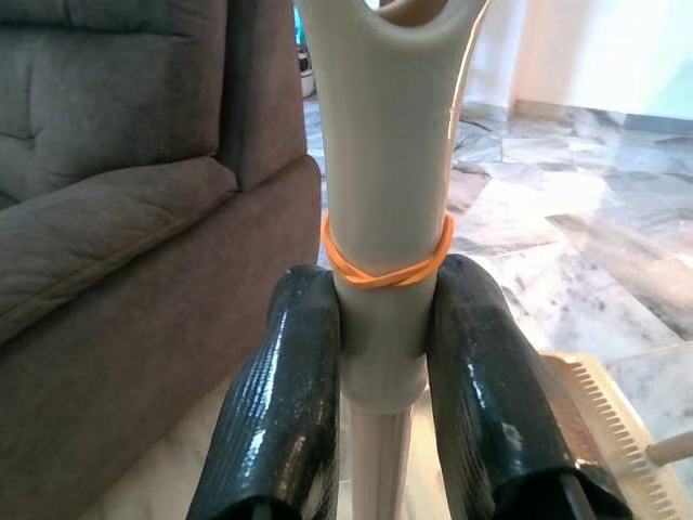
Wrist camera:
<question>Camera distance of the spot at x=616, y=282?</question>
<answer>About 48.7 in</answer>
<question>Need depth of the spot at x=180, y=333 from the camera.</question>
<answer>About 28.0 in</answer>
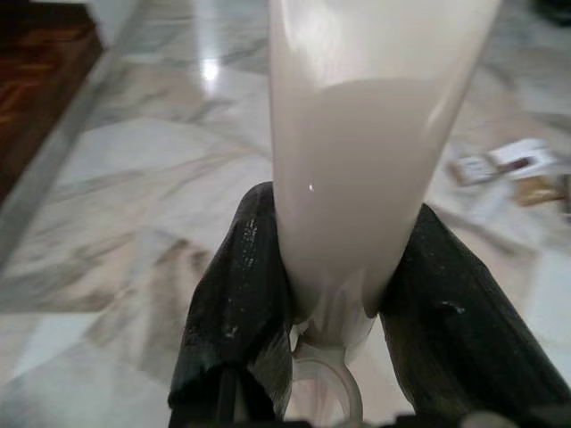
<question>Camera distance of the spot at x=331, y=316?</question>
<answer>About 2.8 in</answer>
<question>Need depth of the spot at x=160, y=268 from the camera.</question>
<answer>About 34.9 in</answer>
